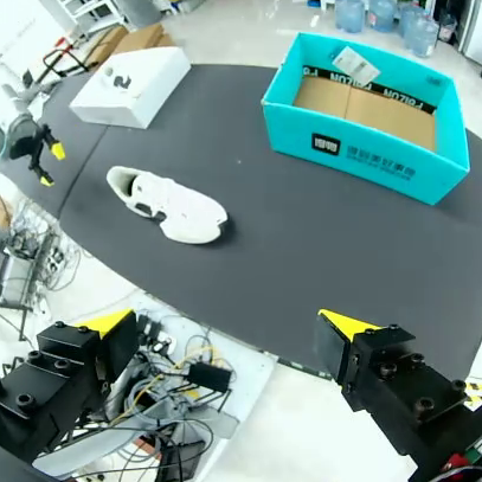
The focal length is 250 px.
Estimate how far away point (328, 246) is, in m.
0.459
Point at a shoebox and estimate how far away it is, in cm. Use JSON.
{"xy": [129, 88], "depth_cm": 74.9}
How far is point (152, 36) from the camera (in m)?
1.729
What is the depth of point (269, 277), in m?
0.472
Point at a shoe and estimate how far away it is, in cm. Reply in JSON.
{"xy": [191, 218], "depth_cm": 47.7}
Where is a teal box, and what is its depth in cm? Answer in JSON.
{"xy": [329, 141], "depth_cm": 42.5}
